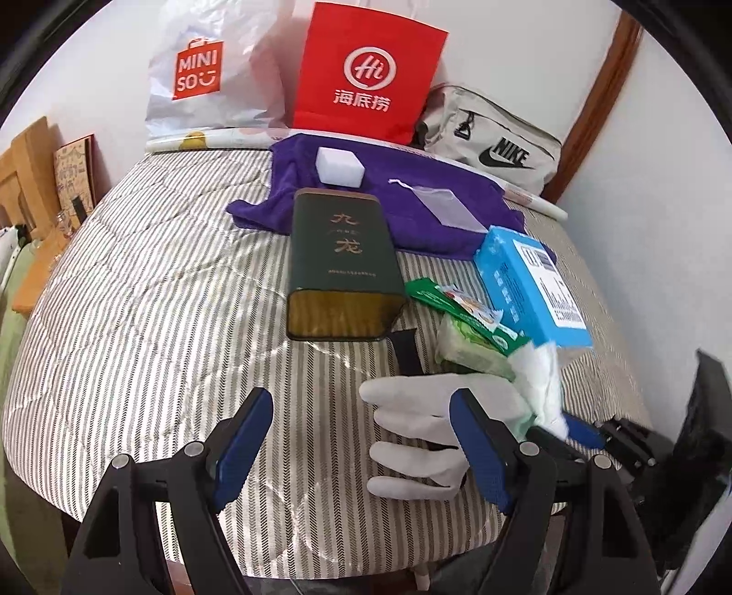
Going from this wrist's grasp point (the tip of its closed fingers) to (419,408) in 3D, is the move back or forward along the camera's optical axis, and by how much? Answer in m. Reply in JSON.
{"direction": "forward", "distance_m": 0.040}

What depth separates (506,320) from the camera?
26.5 centimetres

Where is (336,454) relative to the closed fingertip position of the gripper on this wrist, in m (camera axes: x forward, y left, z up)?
(0.043, 0.017, -0.057)

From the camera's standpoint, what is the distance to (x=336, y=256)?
0.18 meters

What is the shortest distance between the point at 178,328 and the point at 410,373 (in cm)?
19.1

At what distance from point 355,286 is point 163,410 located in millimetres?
163

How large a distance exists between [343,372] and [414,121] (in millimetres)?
474

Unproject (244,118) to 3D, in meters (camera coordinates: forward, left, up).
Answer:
(0.338, 0.187, 0.320)

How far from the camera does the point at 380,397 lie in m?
0.17

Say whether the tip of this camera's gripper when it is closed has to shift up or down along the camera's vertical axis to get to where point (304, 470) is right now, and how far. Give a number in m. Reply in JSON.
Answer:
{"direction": "down", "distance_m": 0.065}

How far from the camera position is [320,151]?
0.33 m

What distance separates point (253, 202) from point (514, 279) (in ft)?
0.99

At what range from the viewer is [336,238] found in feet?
0.64

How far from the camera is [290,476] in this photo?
0.16 metres

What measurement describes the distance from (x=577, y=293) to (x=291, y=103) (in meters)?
0.61

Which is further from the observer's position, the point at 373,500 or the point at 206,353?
the point at 206,353

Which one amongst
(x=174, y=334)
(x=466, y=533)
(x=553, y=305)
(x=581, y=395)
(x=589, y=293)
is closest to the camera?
(x=466, y=533)

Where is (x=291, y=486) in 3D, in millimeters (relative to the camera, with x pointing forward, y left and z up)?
(154, 45, -109)

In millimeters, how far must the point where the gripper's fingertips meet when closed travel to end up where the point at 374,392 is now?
49

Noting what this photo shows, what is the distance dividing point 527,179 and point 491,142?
123 millimetres

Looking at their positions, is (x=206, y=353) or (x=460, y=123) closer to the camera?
(x=206, y=353)

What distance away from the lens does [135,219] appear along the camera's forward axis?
24.3cm

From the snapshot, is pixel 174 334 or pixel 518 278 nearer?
pixel 174 334

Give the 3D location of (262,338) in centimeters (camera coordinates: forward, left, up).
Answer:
(20.8, 7.6, -1.5)

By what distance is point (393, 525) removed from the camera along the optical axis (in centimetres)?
15.2

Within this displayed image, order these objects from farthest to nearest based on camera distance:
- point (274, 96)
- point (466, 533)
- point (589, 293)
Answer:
1. point (589, 293)
2. point (274, 96)
3. point (466, 533)

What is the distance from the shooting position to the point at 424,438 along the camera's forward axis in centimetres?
16.9
